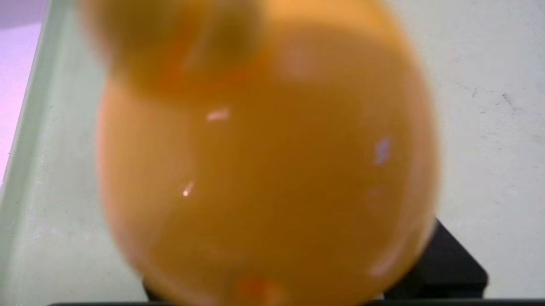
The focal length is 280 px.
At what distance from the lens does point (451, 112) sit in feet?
0.442

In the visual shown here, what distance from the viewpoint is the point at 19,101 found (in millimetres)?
188

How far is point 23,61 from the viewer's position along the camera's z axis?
0.652ft

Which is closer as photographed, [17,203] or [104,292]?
[104,292]

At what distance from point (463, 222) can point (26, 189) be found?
0.237 meters

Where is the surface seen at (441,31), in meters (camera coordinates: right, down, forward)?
(0.092, -0.067, 0.148)

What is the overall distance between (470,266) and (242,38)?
157mm

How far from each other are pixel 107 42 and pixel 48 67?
4.7 centimetres

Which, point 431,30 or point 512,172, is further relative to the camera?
point 431,30

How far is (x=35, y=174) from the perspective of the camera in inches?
6.54

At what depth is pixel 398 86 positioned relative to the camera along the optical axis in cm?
14.7

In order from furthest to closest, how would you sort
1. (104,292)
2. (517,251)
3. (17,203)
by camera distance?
(17,203)
(104,292)
(517,251)

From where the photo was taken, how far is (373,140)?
0.140m

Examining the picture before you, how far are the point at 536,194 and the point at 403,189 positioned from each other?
54 millimetres

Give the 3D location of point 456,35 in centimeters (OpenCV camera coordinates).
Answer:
(9.9, -6.4, 14.6)

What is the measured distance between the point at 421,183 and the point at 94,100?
0.198 metres

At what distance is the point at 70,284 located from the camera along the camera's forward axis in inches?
5.61

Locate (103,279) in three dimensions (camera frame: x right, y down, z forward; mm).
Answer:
(-87, 64, 140)

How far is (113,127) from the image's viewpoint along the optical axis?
16.9 cm

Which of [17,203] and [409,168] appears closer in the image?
[409,168]

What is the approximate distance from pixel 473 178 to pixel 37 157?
9.58 inches

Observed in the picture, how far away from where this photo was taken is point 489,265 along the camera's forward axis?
0.114m

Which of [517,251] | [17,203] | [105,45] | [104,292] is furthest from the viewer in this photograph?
[105,45]
